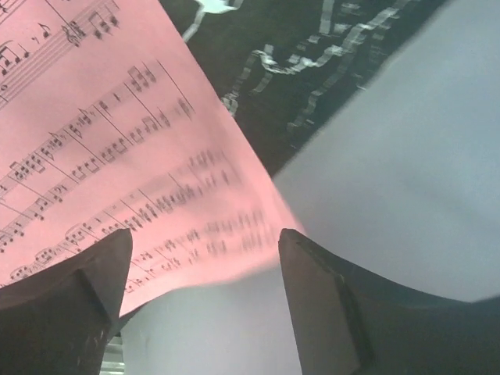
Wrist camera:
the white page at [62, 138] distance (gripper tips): 88 millimetres
